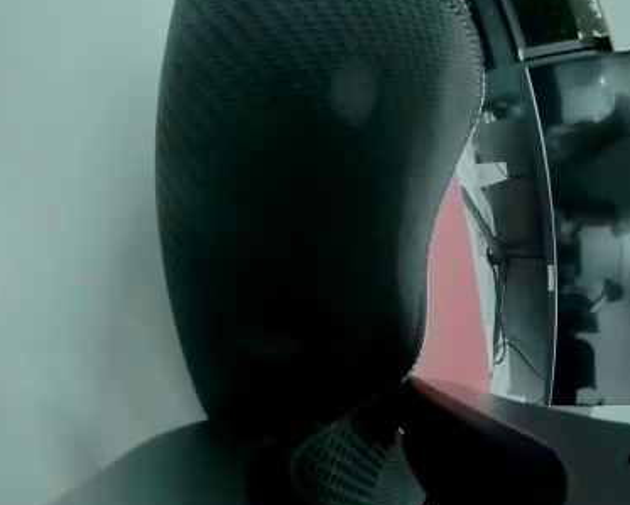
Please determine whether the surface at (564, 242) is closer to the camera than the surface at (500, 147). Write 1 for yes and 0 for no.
1
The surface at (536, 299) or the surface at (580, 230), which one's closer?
The surface at (580, 230).
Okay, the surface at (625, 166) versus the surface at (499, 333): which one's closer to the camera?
The surface at (625, 166).
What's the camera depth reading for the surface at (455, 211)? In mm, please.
266 mm.
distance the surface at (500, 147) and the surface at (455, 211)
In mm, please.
238 mm.
